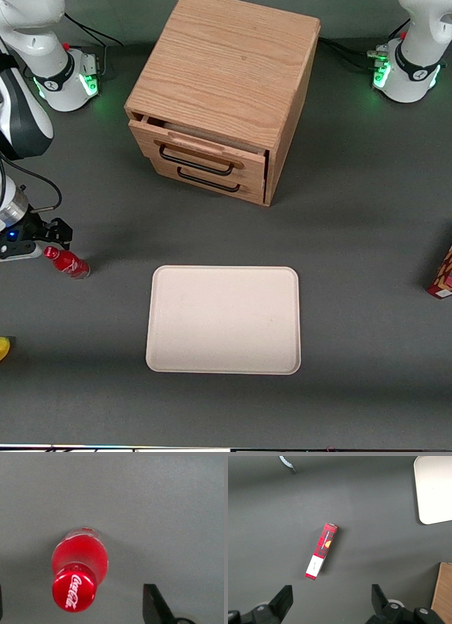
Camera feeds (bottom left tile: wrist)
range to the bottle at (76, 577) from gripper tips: 1.1 cm
